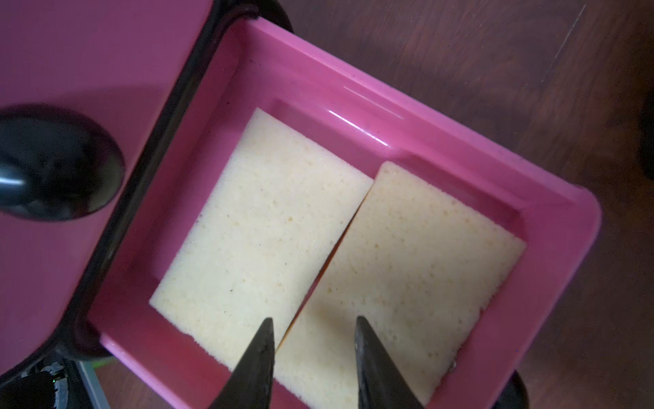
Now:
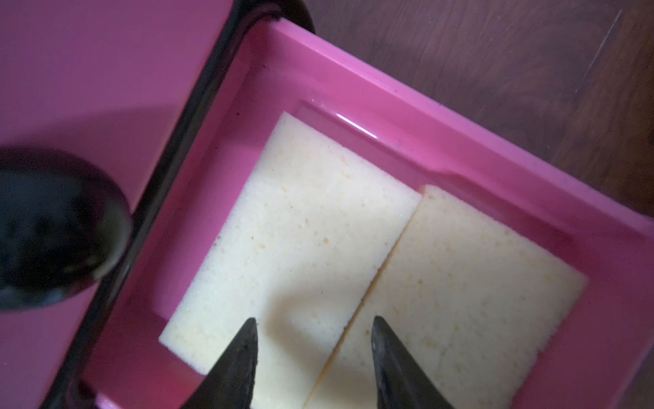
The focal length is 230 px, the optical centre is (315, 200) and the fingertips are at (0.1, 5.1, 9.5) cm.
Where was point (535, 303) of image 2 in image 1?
[478, 265]
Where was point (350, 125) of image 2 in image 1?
[322, 114]
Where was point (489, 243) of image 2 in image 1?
[438, 211]
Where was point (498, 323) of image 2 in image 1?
[445, 283]
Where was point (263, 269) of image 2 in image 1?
[237, 243]
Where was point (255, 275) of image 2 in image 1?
[230, 248]
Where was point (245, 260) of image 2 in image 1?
[222, 235]
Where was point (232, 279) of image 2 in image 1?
[211, 251]
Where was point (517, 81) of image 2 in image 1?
[488, 74]
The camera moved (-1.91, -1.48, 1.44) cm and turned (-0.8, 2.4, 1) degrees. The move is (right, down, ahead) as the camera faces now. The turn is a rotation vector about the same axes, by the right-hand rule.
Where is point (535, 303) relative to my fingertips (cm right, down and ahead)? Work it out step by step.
Match in image 1: (478, 265)
Lens distortion: small
With the camera's turn undone = (478, 265) rotated by (0.8, -2.4, -1) degrees = (464, 257)
Disparity in x = 464 − 535 = -71 px
Pixels from centre = 464 − 315 = 149 px
Depth = (focal length × move right − pixels from centre × move ahead) ÷ disparity = (230 × (-1.91) − 149 × 1.44) ÷ (-71) = (-439.3 − 214.56) ÷ (-71) = -653.86 ÷ (-71) = 9.2 cm
Right of the camera ≈ 8.9 cm
Down from the camera ≈ 3.8 cm
Offset = (right, down, depth) − fingertips = (8.9, 3.8, 9.2) − (0.1, 5.1, 9.5) = (8.8, -1.3, -0.3) cm
Between the fingers? no
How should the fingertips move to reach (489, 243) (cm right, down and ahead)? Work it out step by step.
Match in image 1: (438, 211)
Lens distortion: small
With the camera's turn undone = (438, 211) rotated by (0.8, -2.4, -1) degrees = (426, 206)
Disparity in x = 426 − 489 = -63 px
Pixels from centre = 426 − 315 = 111 px
Depth = (focal length × move right − pixels from centre × move ahead) ÷ disparity = (230 × (-1.91) − 111 × 1.44) ÷ (-63) = (-439.3 − 159.84) ÷ (-63) = -599.14 ÷ (-63) = 9.5 cm
Right of the camera ≈ 7.3 cm
Down from the camera ≈ 1.6 cm
Offset = (right, down, depth) − fingertips = (7.3, 1.6, 9.5) − (0.1, 5.1, 9.5) = (7.2, -3.5, 0.0) cm
Between the fingers? no
